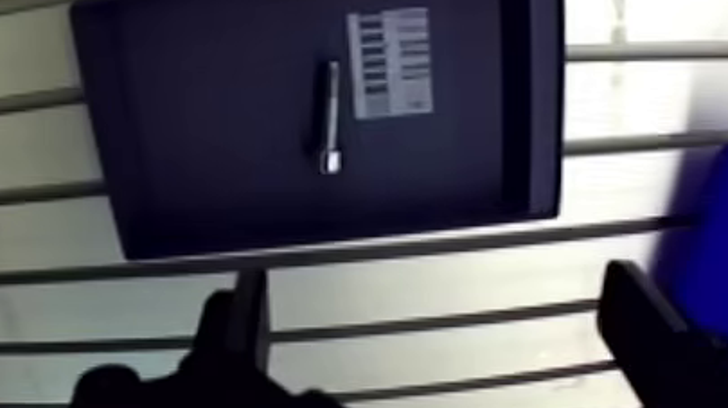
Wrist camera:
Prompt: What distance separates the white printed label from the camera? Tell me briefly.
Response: 0.308 metres.

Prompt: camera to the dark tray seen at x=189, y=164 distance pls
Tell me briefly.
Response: 0.322 metres from the camera.

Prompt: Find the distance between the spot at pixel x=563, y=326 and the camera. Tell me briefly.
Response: Roughly 0.393 metres from the viewpoint.

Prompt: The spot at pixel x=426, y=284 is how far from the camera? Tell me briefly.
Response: 0.371 metres, roughly.

